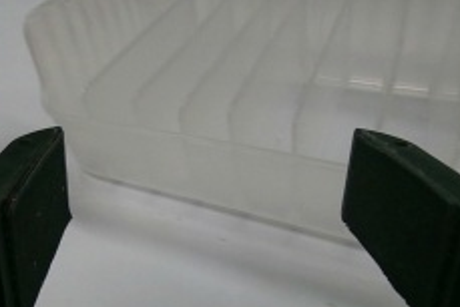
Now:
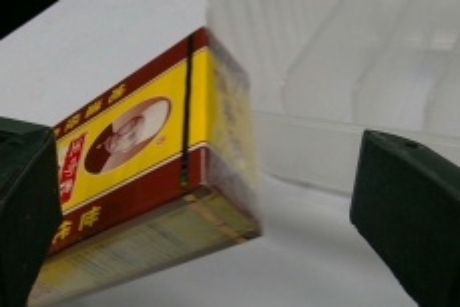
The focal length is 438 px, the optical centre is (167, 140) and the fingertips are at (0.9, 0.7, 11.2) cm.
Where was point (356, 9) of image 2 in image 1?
[168, 33]
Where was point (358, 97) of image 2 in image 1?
[141, 103]
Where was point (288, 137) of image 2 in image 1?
[93, 137]
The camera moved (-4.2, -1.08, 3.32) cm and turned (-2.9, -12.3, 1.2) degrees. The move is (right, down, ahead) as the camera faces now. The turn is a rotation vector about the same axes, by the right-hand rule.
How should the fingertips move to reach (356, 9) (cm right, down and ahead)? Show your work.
In image 1: (168, 33)
Lens distortion: small
Corrected for the turn = (168, 33) rotated by (2.9, 12.3, -1.2) degrees = (262, 5)
Shift in x = 262 - 356 = -94 px
Pixels from centre = 262 - 167 = 95 px
Depth = (focal length × move right - pixels from centre × move ahead) / shift = (438 × (-4.2) - 95 × 3.32) / (-94) = (-1839.6 - 315.4) / (-94) = -2155 / (-94) = 22.9 cm
Right of the camera = (x - centre x) × depth / focal length = (356 - 167) × 22.9 / 438 = 9.9 cm
Down from the camera = (y - centre y) × depth / focal length = (9 - 140) × 22.9 / 438 = -6.8 cm
Offset = (right, down, depth) - fingertips = (9.9, -6.8, 22.9) - (0.9, 0.7, 11.2) = (9.0, -7.5, 11.7) cm
Between the fingers? no
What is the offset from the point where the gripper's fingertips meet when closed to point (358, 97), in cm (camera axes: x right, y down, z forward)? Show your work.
In image 1: (141, 103)
Lens distortion: small
Corrected for the turn = (141, 103) rotated by (2.9, 12.3, -1.2) degrees = (235, 80)
Shift in x = 235 - 358 = -123 px
Pixels from centre = 235 - 167 = 68 px
Depth = (focal length × move right - pixels from centre × move ahead) / shift = (438 × (-4.2) - 68 × 3.32) / (-123) = (-1839.6 - 225.76) / (-123) = -2065.36 / (-123) = 16.8 cm
Right of the camera = (x - centre x) × depth / focal length = (358 - 167) × 16.8 / 438 = 7.3 cm
Down from the camera = (y - centre y) × depth / focal length = (97 - 140) × 16.8 / 438 = -1.6 cm
Offset = (right, down, depth) - fingertips = (7.3, -1.6, 16.8) - (0.9, 0.7, 11.2) = (6.4, -2.3, 5.6) cm
Between the fingers? no
